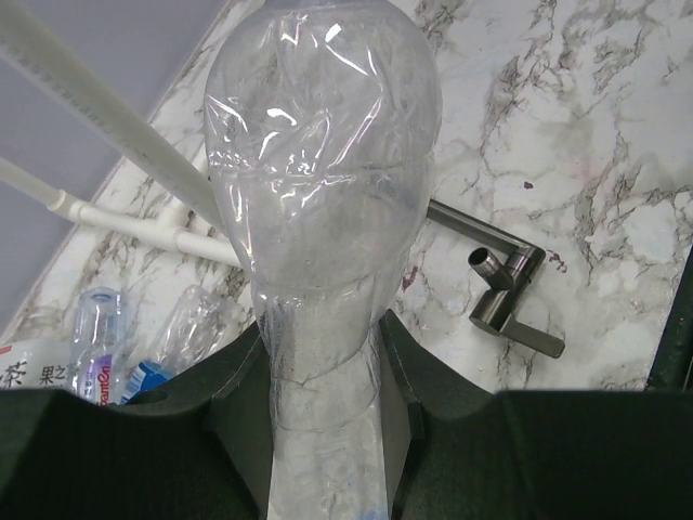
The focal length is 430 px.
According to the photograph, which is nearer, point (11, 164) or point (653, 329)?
point (653, 329)

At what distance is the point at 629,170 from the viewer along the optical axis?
38.5cm

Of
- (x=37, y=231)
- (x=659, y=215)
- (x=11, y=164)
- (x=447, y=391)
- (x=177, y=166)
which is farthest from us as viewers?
(x=37, y=231)

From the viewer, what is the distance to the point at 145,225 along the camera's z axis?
0.53m

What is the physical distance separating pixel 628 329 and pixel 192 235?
1.475ft

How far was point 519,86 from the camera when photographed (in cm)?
45.9

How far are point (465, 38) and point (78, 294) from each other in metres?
0.60

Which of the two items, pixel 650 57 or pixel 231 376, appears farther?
pixel 650 57

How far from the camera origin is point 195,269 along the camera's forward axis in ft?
1.69

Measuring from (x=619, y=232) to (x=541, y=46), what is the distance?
23.9 centimetres

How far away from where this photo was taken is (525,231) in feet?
1.30

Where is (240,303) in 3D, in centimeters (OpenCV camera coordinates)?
(-12.2, 4.3, 47.3)

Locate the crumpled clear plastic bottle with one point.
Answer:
(326, 163)

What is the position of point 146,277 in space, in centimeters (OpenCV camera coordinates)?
(-25.8, 1.6, 53.7)

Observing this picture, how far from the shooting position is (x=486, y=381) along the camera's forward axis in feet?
1.18

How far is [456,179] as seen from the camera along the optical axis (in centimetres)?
44.2

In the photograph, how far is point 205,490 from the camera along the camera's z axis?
0.07 metres

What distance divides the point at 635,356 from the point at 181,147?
598 millimetres
